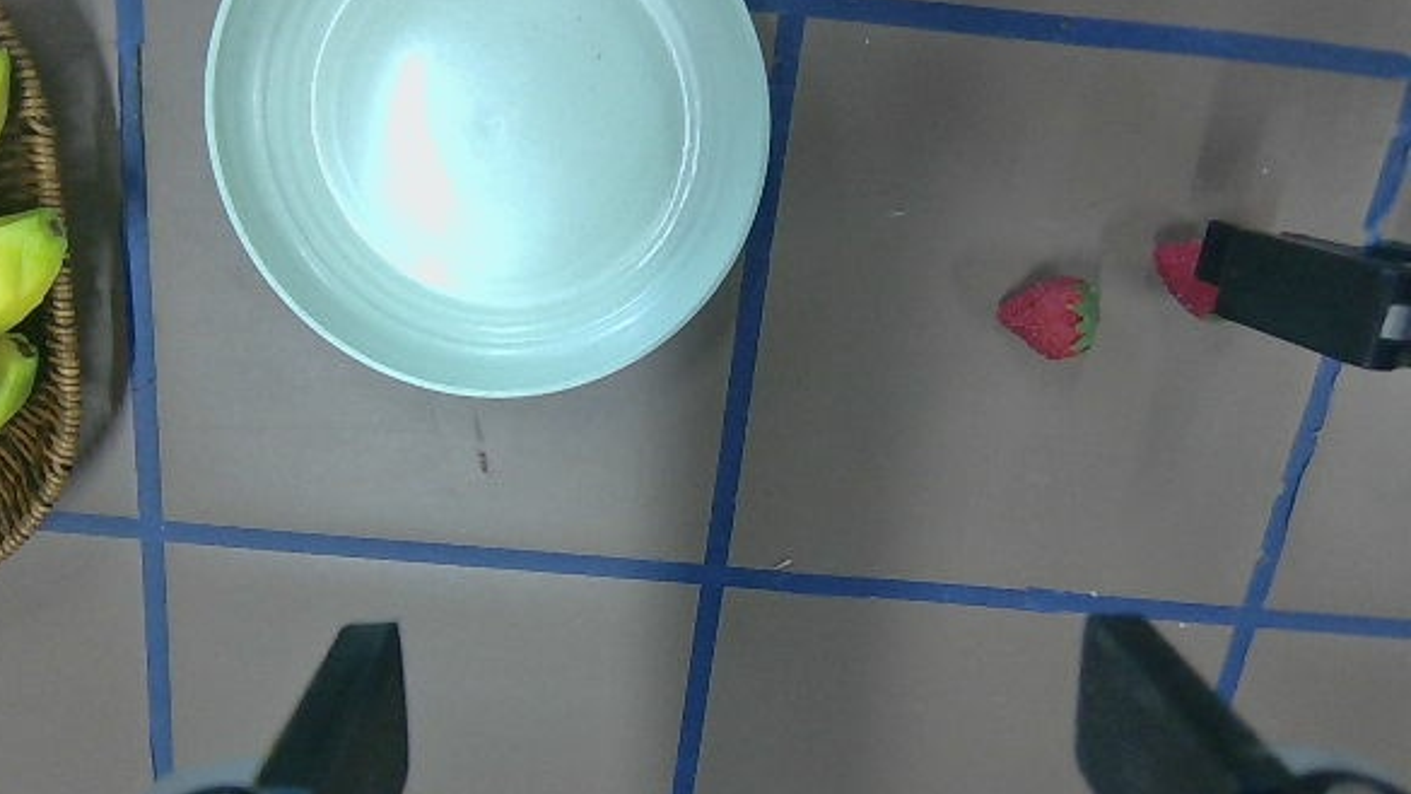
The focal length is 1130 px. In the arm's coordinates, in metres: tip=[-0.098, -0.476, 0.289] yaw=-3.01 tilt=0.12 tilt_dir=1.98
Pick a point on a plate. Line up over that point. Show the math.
Plate: pixel (488, 109)
Going straight down, the gripper lands at: (680, 238)
Gap right in the image ≈ -0.069 m
Gap up in the image ≈ 0.048 m
Image right, in the arm's axes = (cos(yaw), sin(yaw)) = (cos(-3.01), sin(-3.01)) = (-0.991, -0.131)
Image up, in the arm's axes = (-sin(yaw), cos(yaw)) = (0.131, -0.991)
Move = gap right × image right + gap up × image up = -0.069 × (-0.991, -0.131) + 0.048 × (0.131, -0.991) = (0.075, -0.039) m
Goal = tip + move = (-0.098, -0.476) + (0.075, -0.039) = (-0.023, -0.515) m
Distance to move = √(0.075² + (-0.039)²) = 0.085 m
Lined up before the move (within 0.02 m)? 0.085 ≥ 0.02, so no
